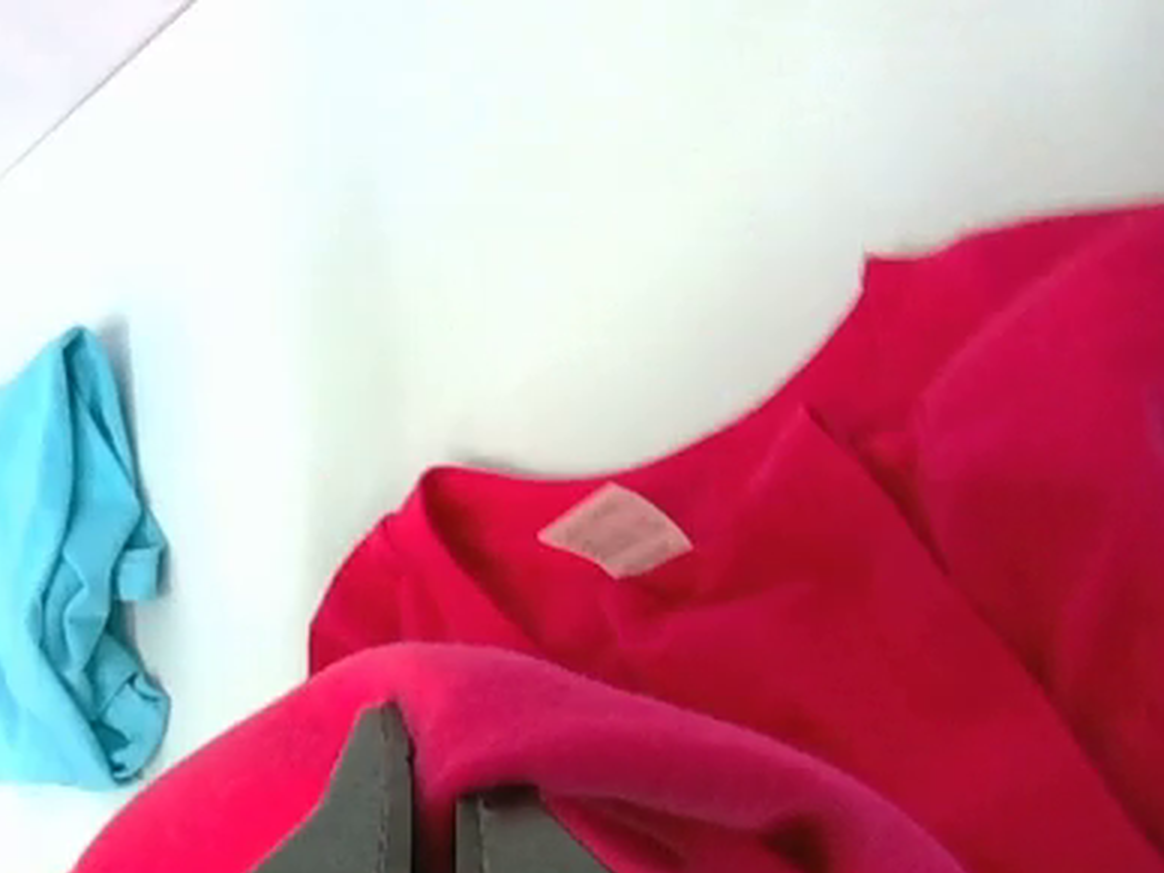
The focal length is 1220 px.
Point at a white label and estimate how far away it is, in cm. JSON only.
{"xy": [616, 526], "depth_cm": 33.3}
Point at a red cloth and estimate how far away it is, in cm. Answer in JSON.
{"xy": [955, 583], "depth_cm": 26.5}
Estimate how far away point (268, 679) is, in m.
0.462
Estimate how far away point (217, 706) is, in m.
0.488
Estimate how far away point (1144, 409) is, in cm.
22.9
